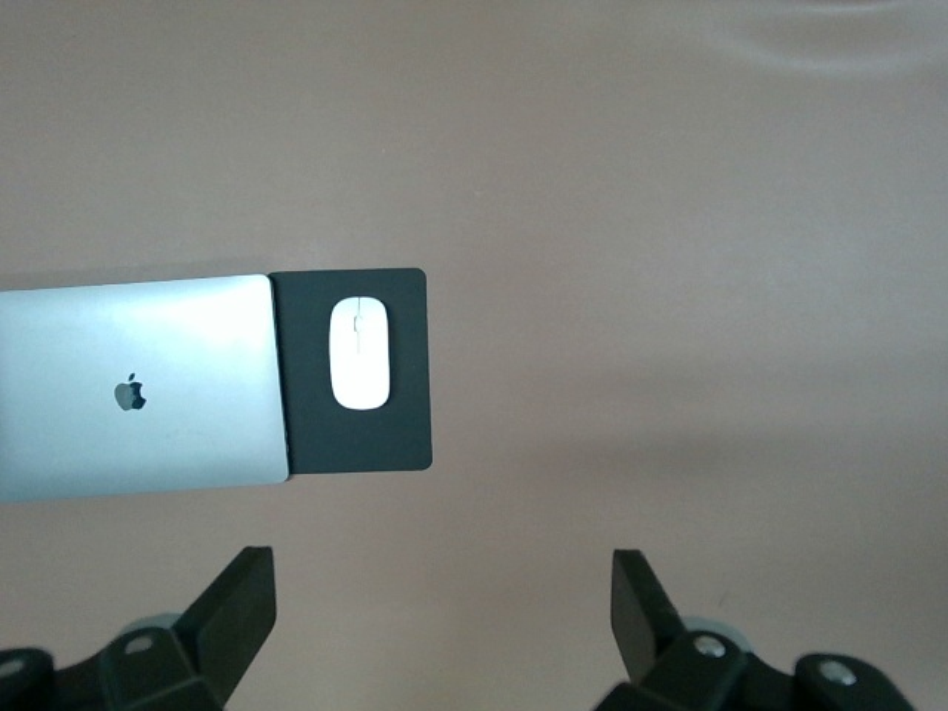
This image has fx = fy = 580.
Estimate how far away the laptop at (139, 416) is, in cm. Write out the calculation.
Actual size ≈ 21.0 cm
Edge pixels: (131, 284), (145, 491)
Size in the image = √((145 - 131)² + (491 - 284)²) = 207 px
Distance = focal length · actual size / size in the image = 580 · 21.0 / 207 = 58.8 cm
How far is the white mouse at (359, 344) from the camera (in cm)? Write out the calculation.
Actual size ≈ 11.4 cm
Edge pixels: (359, 296), (359, 409)
Size in the image = 409 - 296 = 113 px
Distance = focal length · actual size / size in the image = 580 · 11.4 / 113 = 58.5 cm
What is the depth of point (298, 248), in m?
0.58
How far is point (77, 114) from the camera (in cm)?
56.2
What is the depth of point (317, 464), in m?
0.60
